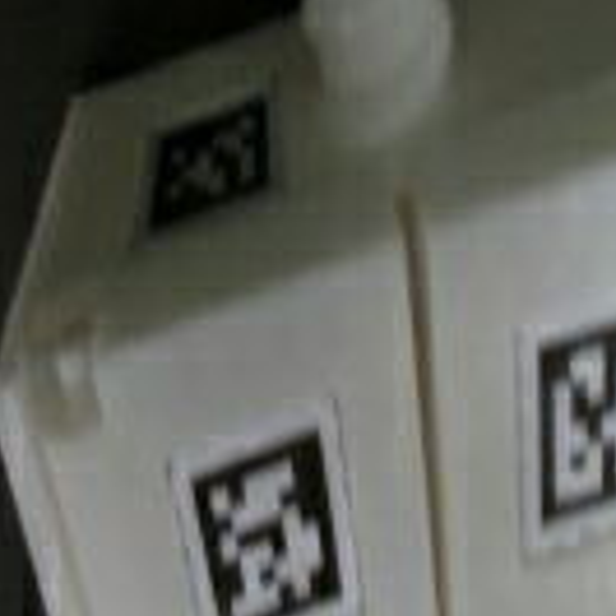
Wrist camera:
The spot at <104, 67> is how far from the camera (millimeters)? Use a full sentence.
Seen from the camera, the spot at <104, 67> lies at a depth of 148 millimeters.
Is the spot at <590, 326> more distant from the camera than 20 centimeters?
no
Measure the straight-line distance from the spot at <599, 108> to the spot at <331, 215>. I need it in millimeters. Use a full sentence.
The actual distance between the spot at <599, 108> and the spot at <331, 215> is close to 39 millimeters.
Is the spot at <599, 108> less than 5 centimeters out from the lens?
no
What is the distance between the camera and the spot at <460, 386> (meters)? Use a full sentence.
In this image, the depth of the spot at <460, 386> is roughly 0.106 meters.
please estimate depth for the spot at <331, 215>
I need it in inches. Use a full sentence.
Along the camera's viewing axis, the spot at <331, 215> is 4.1 inches out.
